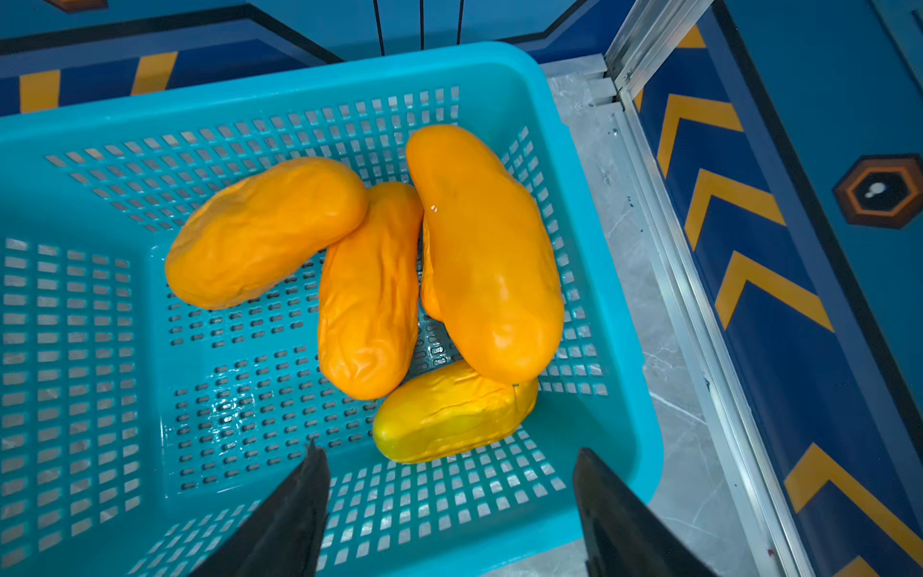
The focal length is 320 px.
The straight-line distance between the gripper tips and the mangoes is 5 inches.
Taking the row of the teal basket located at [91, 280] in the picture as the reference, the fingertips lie below it.
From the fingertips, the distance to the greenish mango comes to 5 inches.
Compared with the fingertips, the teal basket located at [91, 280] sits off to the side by 10 inches left.
